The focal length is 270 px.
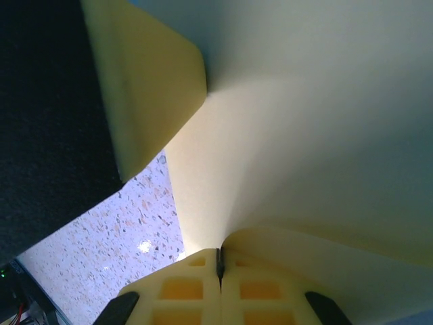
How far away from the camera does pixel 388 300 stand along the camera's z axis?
6.4 centimetres

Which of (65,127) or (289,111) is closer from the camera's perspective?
(65,127)

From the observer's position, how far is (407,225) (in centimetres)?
5.8

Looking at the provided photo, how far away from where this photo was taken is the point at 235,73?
73 millimetres

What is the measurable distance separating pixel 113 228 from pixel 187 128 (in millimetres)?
89

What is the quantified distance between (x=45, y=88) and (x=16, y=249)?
2.9 centimetres

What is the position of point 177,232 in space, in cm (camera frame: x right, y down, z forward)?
(-1.7, 2.8, 11.1)

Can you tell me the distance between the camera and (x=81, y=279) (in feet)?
0.686

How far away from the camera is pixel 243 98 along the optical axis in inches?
2.92

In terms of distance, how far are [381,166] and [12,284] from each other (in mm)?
441

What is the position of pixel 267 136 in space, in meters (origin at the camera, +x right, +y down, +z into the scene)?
(0.014, -0.008, 0.073)

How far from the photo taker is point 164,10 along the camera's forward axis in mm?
82

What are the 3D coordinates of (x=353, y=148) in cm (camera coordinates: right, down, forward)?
(3.1, -0.4, 6.0)

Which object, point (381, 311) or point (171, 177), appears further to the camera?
point (171, 177)

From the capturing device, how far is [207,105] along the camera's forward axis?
8.3cm

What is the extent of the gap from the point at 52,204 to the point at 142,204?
76 mm

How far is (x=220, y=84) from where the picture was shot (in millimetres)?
77

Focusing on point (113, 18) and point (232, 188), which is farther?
point (232, 188)

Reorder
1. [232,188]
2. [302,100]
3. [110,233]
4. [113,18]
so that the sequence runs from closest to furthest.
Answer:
1. [113,18]
2. [302,100]
3. [232,188]
4. [110,233]

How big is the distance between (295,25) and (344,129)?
0.087 ft

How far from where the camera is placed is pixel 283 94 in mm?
67

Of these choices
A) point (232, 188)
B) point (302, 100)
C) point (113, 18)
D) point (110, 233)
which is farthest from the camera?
point (110, 233)
